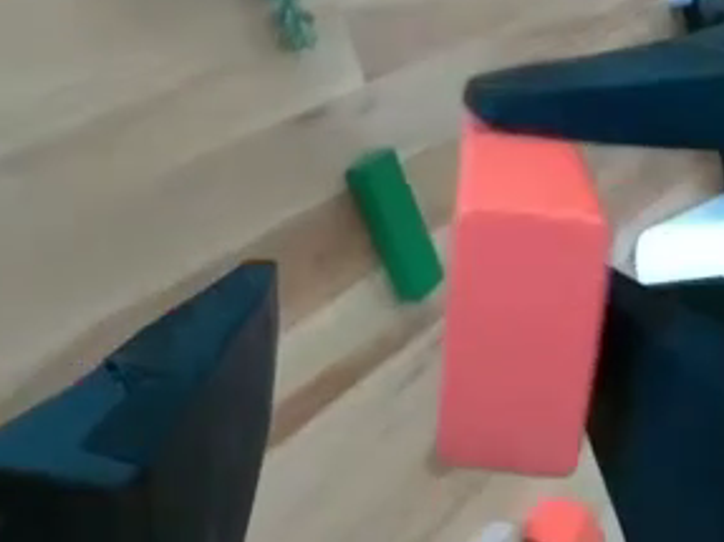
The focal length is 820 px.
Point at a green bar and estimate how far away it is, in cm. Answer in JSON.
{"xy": [382, 190], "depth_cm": 40.0}
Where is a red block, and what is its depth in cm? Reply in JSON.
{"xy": [525, 271], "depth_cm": 8.0}
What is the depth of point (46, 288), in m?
0.296
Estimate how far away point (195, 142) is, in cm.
34.4
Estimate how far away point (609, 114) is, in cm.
10.4
